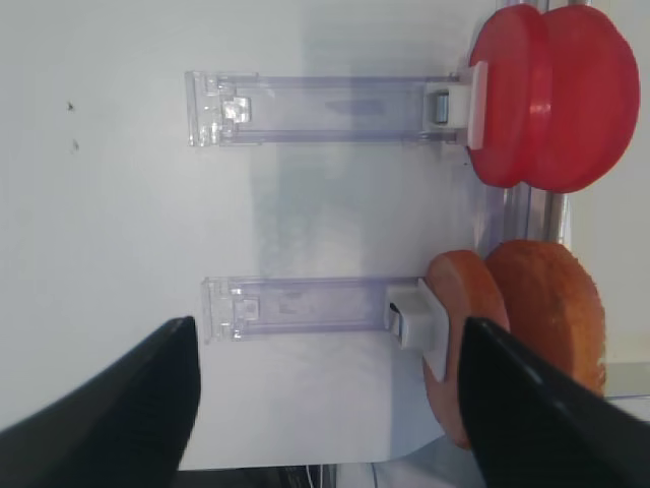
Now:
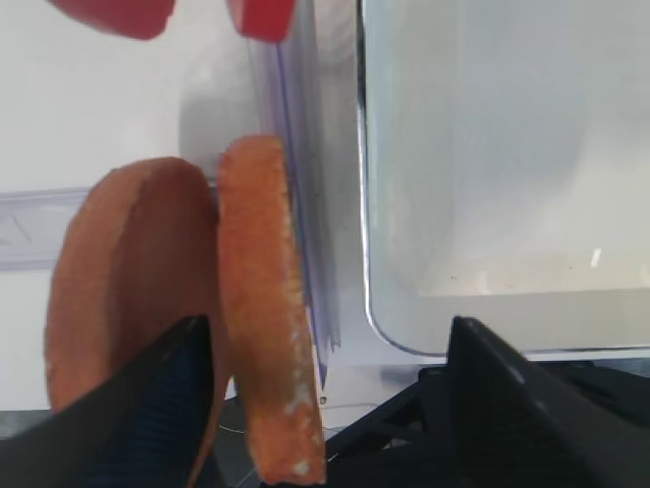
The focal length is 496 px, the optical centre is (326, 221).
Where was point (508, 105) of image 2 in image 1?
[616, 236]
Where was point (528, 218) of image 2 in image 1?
[625, 306]
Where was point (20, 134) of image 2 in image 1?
[335, 240]
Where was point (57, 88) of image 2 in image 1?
[368, 214]
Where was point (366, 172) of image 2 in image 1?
hidden
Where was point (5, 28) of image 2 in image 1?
[352, 180]
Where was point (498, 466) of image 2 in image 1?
on the gripper
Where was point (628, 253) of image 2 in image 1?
out of view
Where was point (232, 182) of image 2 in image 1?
[545, 253]
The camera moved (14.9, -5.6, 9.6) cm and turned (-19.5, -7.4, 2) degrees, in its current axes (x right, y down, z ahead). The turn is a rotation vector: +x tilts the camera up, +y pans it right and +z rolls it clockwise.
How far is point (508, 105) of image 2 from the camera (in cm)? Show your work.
Match in image 1: (616, 236)
Lens distortion: small
With the camera's turn undone = (616, 236) rotated by (19.5, 7.4, -2) degrees = (727, 42)
Shift in x = 727 - 508 = 219 px
Pixels from centre = 727 - 326 = 401 px
Depth = (focal length * move right - pixels from centre * move ahead) / shift = (496 * 14.9 - 401 * 9.6) / 219 = (7390.4 - 3849.6) / 219 = 3540.8 / 219 = 16.2 cm
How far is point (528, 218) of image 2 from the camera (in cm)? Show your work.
Match in image 1: (625, 306)
Lens distortion: small
With the camera's turn undone = (625, 306) rotated by (19.5, 7.4, -2) degrees = (722, 122)
Shift in x = 722 - 528 = 194 px
Pixels from centre = 722 - 326 = 396 px
Depth = (focal length * move right - pixels from centre * move ahead) / shift = (496 * 14.9 - 396 * 9.6) / 194 = (7390.4 - 3801.6) / 194 = 3588.8 / 194 = 18.5 cm
